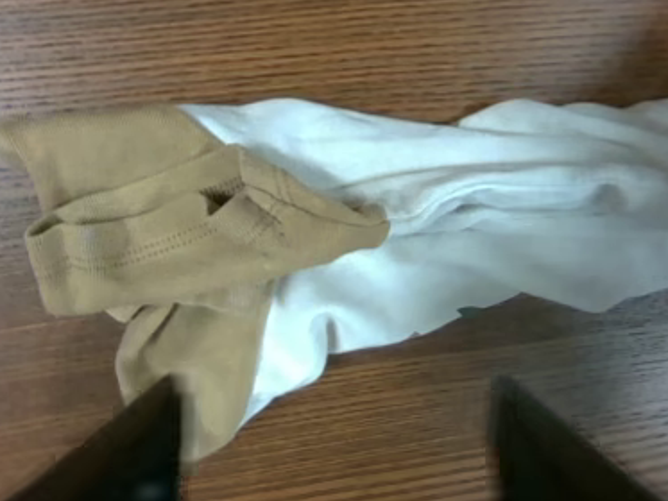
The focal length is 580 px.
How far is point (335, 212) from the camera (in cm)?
19.5
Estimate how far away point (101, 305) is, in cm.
18.8
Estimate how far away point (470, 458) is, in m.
0.23
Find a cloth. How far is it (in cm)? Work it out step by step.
Pixel: (172, 229)
Edge pixels: (8, 122), (263, 318)
Size in the image = √((263 − 8)² + (318 − 122)²) = 322 px
Actual size ≈ 10.7 cm
Distance from the camera = focal length × actual size ÷ size in the image = 580 × 10.7 ÷ 322 = 19.3 cm
